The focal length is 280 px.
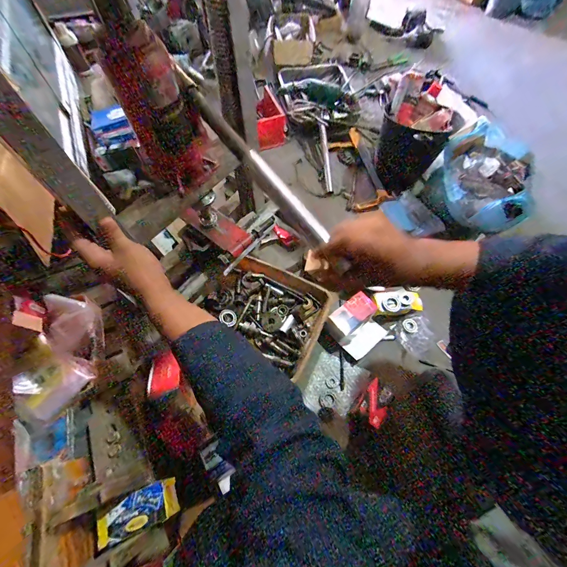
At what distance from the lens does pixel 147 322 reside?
659 mm

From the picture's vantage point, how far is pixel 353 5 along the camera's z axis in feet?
4.690

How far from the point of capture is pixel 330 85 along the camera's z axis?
43.44 inches

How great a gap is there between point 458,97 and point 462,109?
4.1cm

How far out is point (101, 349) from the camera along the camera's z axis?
0.581 m

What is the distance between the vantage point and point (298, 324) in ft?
2.494

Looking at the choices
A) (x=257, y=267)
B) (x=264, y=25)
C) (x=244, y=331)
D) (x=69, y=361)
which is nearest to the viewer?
(x=69, y=361)

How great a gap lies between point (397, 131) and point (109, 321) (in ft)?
3.073

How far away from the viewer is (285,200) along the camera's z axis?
0.332 metres

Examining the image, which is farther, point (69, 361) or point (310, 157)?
point (310, 157)

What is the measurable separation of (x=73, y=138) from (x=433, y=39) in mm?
1844

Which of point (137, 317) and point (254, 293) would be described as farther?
point (254, 293)

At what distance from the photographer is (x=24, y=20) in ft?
2.955

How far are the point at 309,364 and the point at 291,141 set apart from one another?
88.9 centimetres

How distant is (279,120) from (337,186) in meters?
0.362

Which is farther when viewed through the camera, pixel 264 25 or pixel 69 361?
pixel 264 25

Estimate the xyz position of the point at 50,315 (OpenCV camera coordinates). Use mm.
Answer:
(-467, 64, 559)

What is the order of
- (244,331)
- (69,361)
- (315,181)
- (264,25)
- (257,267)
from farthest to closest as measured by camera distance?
(264,25) → (315,181) → (257,267) → (244,331) → (69,361)

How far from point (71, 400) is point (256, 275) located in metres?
0.492

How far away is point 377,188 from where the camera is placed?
39.76 inches

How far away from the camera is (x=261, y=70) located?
51.97 inches

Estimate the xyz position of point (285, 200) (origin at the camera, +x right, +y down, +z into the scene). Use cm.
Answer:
(0.3, -9.9, 33.2)

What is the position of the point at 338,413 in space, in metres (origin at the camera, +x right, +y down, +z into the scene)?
(0.132, 0.312, 0.671)
